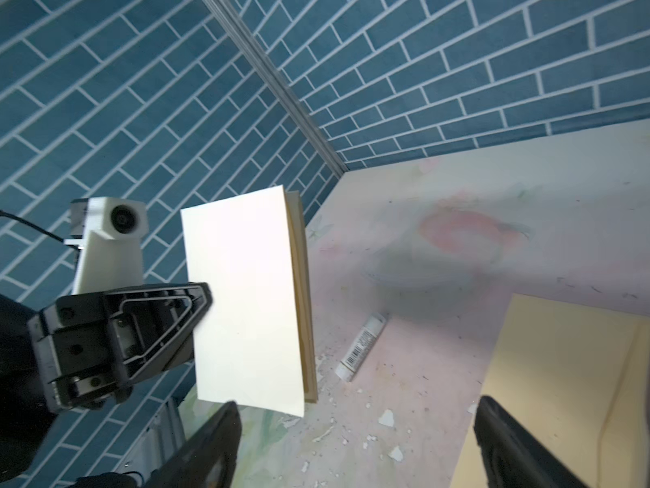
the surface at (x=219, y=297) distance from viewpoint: 7.9 inches
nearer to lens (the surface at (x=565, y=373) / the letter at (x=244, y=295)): The letter at (x=244, y=295)
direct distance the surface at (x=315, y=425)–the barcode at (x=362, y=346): 4.6 inches
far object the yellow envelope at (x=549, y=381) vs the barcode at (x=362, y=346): The barcode
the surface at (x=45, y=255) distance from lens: 22.3 inches
